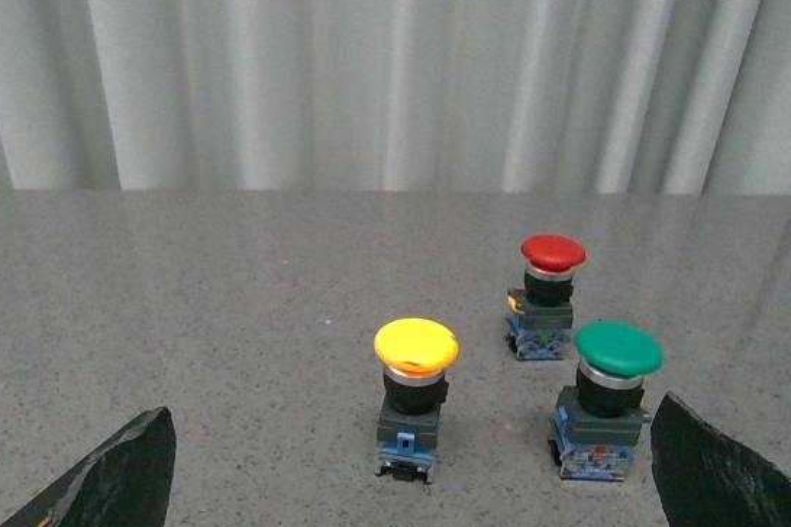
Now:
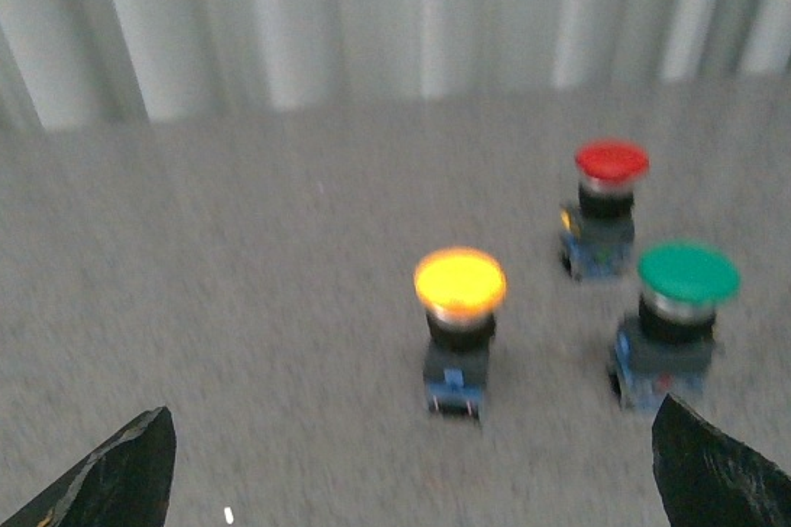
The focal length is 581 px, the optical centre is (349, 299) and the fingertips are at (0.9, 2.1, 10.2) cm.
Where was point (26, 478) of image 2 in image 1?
out of view
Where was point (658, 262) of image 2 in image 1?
[594, 337]
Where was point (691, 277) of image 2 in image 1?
[623, 351]
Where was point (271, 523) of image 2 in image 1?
out of view
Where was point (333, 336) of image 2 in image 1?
[290, 398]
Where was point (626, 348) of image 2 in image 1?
[565, 420]
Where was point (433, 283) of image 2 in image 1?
[391, 344]
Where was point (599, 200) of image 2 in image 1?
[542, 284]
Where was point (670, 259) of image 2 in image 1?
[604, 335]
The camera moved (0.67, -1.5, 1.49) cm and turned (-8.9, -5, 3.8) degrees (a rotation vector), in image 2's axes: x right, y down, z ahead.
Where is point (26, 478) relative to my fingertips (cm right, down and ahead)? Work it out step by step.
In image 1: out of view, so can't triangulate
Estimated depth ≈ 27.2 cm
Right of the camera ≈ -15.3 cm
Down from the camera ≈ 8.5 cm
Offset = (right, down, depth) - fingertips = (-15.3, 8.5, 27.2) - (0.9, 2.1, 10.2) = (-16.2, 6.4, 17.0) cm
Between the fingers? no
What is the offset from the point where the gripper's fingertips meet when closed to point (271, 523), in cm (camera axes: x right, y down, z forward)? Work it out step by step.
In image 1: out of view, so can't triangulate
Estimated depth ≈ 24.2 cm
Right of the camera = (x - centre x) * depth / focal length = (271 - 349) * 24.2 / 581 = -3.2 cm
Down from the camera = (y - centre y) * depth / focal length = (523 - 299) * 24.2 / 581 = 9.3 cm
Offset = (right, down, depth) - fingertips = (-3.2, 9.3, 24.2) - (0.9, 2.1, 10.2) = (-4.1, 7.2, 14.0) cm
Between the fingers? no
